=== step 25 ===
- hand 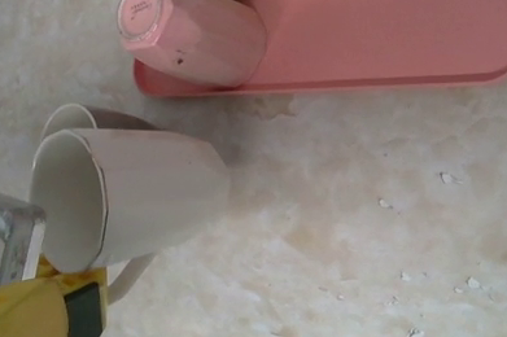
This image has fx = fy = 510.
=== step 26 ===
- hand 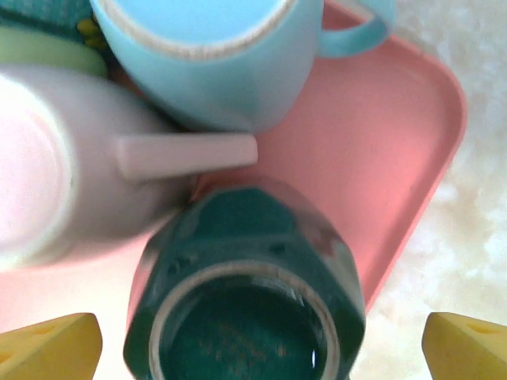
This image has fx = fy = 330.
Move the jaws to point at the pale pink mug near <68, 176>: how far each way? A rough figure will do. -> left: 5 centimeters and up: 4 centimeters
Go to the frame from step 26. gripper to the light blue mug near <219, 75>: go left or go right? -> left
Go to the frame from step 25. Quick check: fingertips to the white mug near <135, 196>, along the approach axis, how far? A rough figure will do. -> 17 centimeters
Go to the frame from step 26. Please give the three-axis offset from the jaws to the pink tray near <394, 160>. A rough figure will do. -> right: 8 centimeters, up: 1 centimeter and forward: 11 centimeters
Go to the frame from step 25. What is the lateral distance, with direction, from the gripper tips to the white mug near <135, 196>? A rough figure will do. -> left: 9 centimeters
